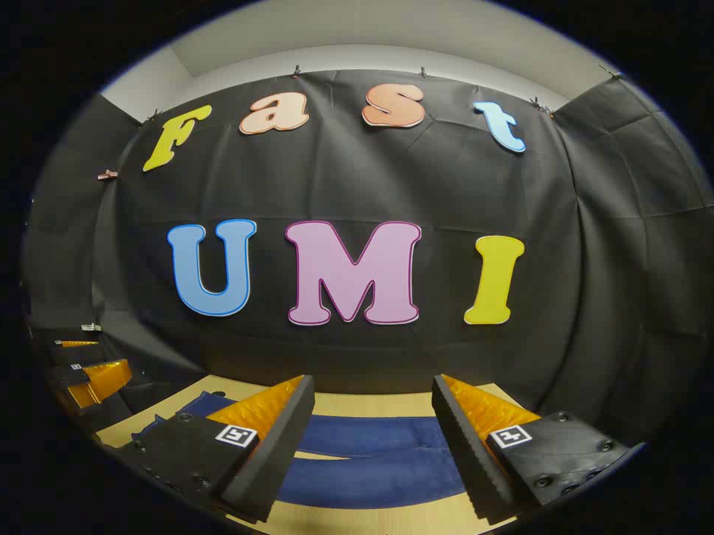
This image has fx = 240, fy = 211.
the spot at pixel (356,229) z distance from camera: 53.2 centimeters
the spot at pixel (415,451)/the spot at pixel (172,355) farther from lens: the spot at pixel (172,355)
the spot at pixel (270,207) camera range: 52.8 centimeters
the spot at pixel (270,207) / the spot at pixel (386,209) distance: 27.4 centimeters
